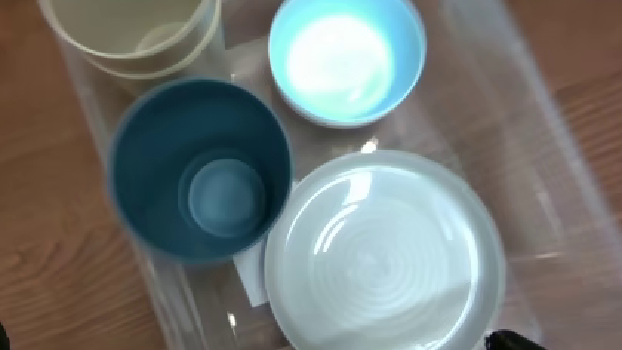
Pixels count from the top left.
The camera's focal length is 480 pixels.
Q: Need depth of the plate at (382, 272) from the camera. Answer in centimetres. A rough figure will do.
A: About 41 centimetres from the camera.
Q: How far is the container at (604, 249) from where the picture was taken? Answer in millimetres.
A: Its depth is about 441 millimetres.
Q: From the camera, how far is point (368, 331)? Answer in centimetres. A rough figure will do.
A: It's about 40 centimetres away.
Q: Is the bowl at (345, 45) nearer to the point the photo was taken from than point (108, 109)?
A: no
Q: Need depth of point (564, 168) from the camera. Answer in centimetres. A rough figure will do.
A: It's about 45 centimetres away.
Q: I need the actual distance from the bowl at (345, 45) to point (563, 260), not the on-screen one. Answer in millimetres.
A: Straight line: 261 millimetres.
